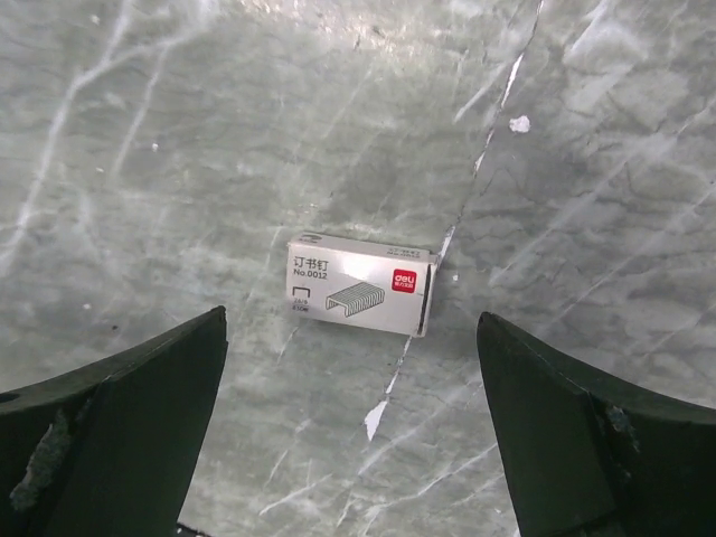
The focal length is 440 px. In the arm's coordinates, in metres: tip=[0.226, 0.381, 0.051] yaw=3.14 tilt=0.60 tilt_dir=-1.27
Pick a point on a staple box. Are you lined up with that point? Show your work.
Staple box: at (358, 285)
Going straight down, the gripper lands at: (362, 299)
Error right in the picture ≈ -0.002 m
Error up in the picture ≈ 0.005 m
Picture right, in the arm's axes = (cos(yaw), sin(yaw)) = (cos(3.14), sin(3.14)) = (-1.000, 0.002)
Picture up, in the arm's axes = (-sin(yaw), cos(yaw)) = (-0.002, -1.000)
Move = error right × picture right + error up × picture up = -0.002 × (-1.000, 0.002) + 0.005 × (-0.002, -1.000) = (0.002, -0.005) m
Target = tip + move = (0.226, 0.381) + (0.002, -0.005) = (0.228, 0.376) m
Distance to move = √(0.002² + (-0.005)²) = 0.005 m
Lined up (within 0.02 m)? 0.005 < 0.02, so yes
